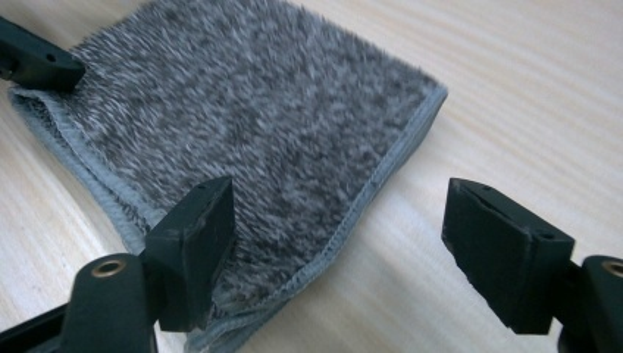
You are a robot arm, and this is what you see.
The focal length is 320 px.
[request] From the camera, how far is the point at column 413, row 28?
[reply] 19.3 cm
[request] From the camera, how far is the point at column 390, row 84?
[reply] 14.2 cm
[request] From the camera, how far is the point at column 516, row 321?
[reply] 6.8 cm
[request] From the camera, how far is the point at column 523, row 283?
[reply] 6.6 cm
